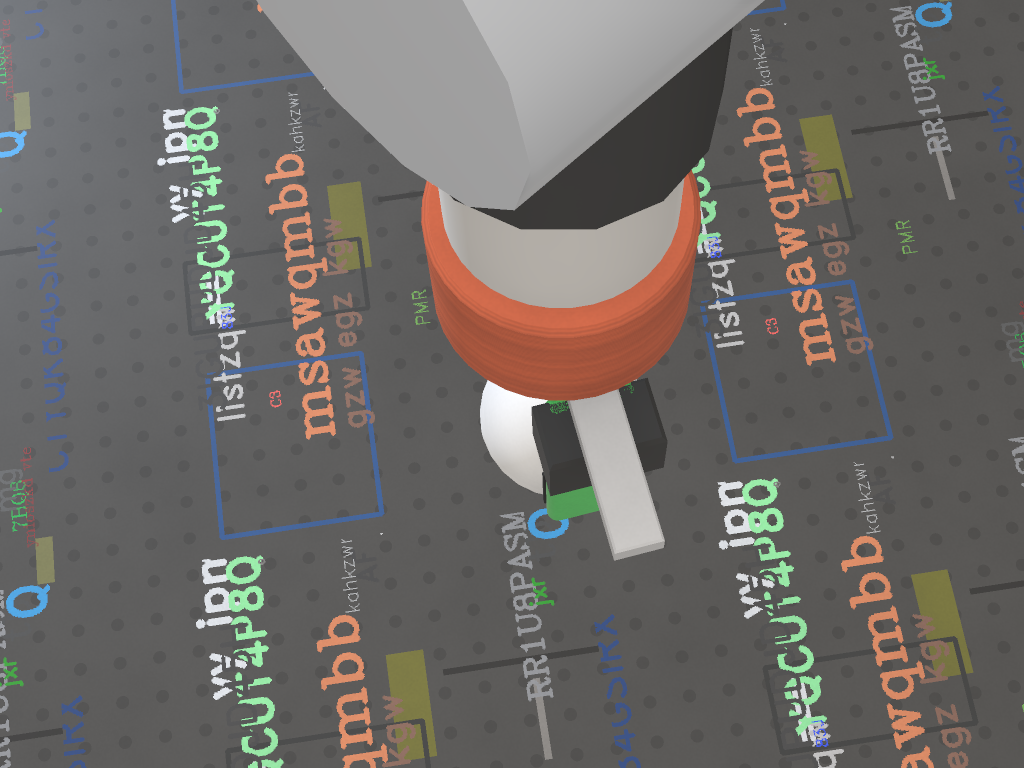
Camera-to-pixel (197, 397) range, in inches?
I'd estimate 23.2 inches.
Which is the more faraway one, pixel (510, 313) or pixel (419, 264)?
My answer is pixel (419, 264).
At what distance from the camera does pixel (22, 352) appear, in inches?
I'd estimate 23.5 inches.
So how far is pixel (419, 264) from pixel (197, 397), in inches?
They're about 3.6 inches apart.
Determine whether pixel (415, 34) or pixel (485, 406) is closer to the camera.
Should be pixel (415, 34).
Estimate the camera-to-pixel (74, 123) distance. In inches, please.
I'd say 24.8 inches.
